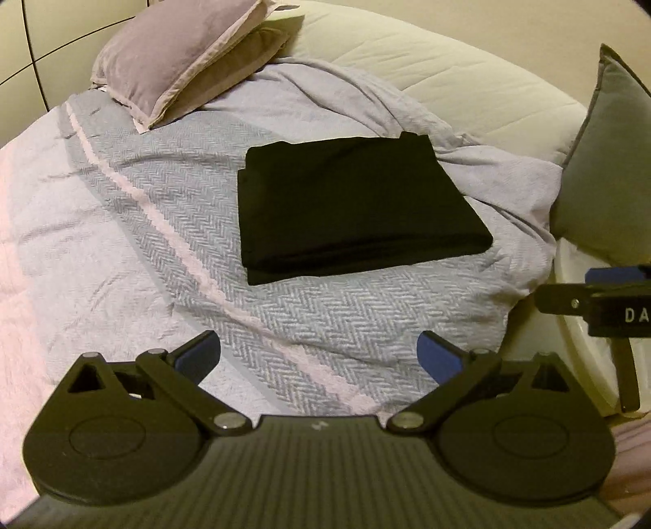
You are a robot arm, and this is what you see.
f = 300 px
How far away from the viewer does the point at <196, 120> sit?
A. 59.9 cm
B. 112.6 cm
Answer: A
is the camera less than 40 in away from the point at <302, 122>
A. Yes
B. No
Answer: A
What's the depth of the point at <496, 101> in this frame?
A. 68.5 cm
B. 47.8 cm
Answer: B
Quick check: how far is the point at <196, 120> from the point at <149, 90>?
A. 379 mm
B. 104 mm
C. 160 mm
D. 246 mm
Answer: C
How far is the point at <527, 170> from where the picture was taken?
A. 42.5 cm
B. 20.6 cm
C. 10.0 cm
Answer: A
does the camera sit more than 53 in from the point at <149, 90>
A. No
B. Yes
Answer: A
